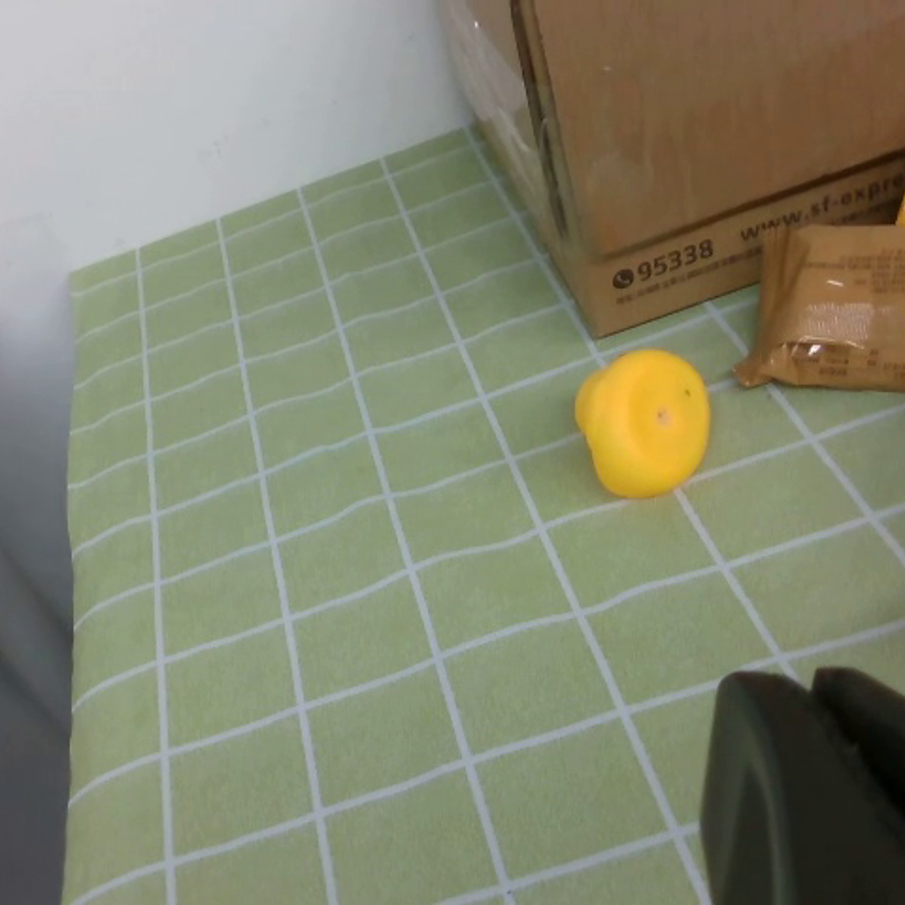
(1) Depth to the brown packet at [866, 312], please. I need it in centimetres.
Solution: Roughly 39.1cm
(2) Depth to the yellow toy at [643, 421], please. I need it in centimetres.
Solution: Roughly 38.3cm
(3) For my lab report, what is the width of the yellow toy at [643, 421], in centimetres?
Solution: Roughly 4.4cm
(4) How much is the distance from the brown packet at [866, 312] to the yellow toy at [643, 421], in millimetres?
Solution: Roughly 87mm
